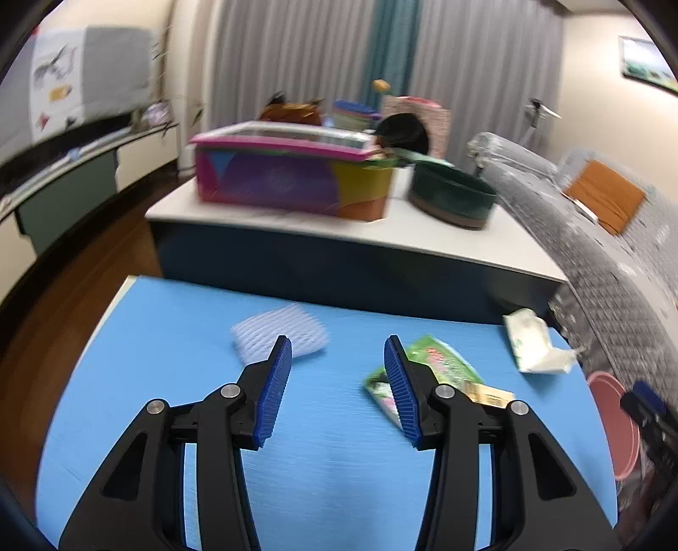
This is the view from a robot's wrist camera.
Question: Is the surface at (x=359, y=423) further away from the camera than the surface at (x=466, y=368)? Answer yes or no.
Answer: No.

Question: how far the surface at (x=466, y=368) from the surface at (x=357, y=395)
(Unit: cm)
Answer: As the crow flies, the surface at (x=466, y=368) to the surface at (x=357, y=395) is 13 cm.

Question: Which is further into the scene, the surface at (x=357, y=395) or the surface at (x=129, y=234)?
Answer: Of the surface at (x=357, y=395) and the surface at (x=129, y=234), the one sitting further away is the surface at (x=129, y=234).

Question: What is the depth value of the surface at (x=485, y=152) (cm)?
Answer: Along the camera's viewing axis, the surface at (x=485, y=152) is 132 cm out.

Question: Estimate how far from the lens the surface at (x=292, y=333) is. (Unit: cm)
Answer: The distance from the camera to the surface at (x=292, y=333) is 24 cm.

